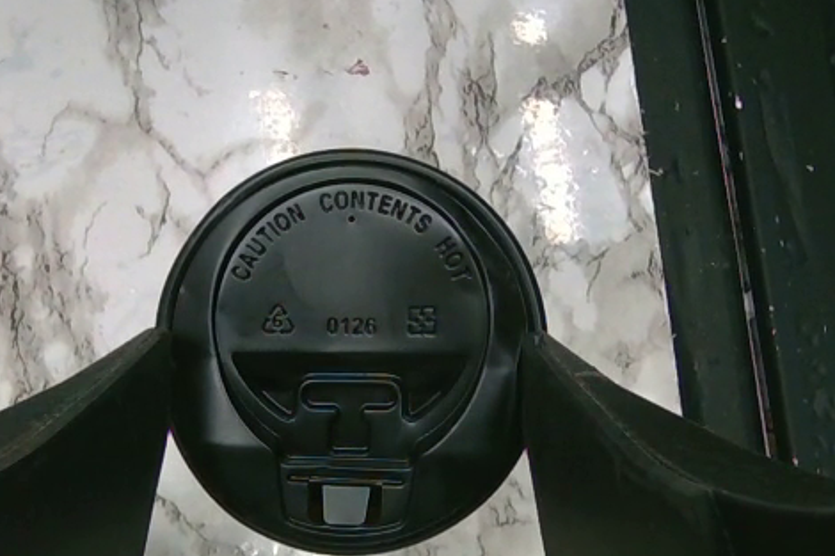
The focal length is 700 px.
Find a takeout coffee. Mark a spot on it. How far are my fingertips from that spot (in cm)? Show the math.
Where the fingertips would meet: pixel (348, 352), depth ≈ 14.9 cm
Takeout coffee: pixel (347, 345), depth ≈ 14.6 cm
Forward = object depth − fingertip depth = 14.6 − 14.9 = -0.3 cm
Right of the fingertips ≈ 0.0 cm
Down from the fingertips ≈ -0.2 cm
Total distance = √(forward² + right² + down²) = √((-0.3)² + 0.0² + (-0.2)²) = 0.4 cm
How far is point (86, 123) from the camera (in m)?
0.28
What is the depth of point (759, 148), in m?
0.27
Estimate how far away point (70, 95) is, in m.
0.28
